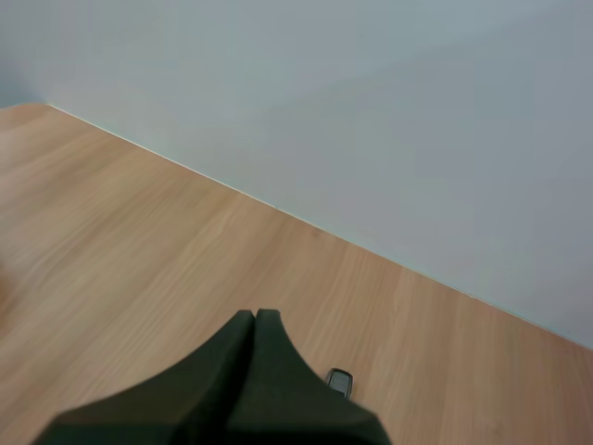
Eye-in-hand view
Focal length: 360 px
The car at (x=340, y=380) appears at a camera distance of 36 cm.
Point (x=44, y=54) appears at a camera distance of 54 cm.
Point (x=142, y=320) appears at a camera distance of 38 cm.
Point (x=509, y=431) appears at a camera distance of 37 cm.
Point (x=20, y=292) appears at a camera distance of 38 cm.
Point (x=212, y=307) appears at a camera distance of 41 cm.
